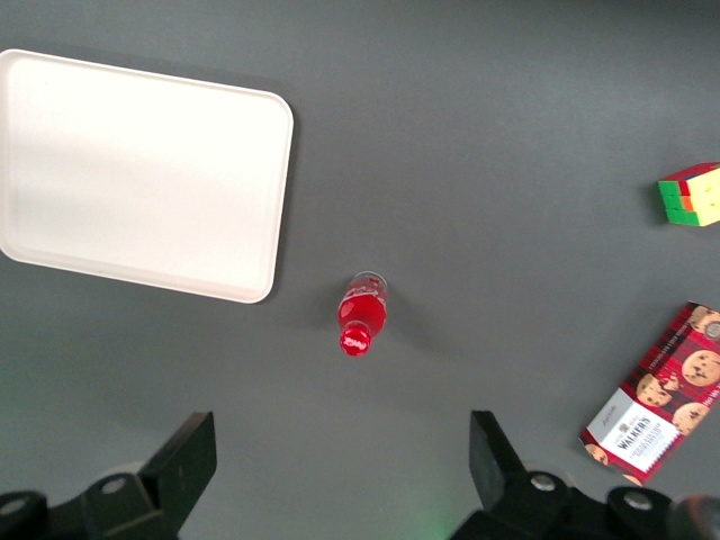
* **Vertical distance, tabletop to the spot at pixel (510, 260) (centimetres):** 0
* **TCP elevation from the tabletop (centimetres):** 42
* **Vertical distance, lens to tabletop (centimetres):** 56
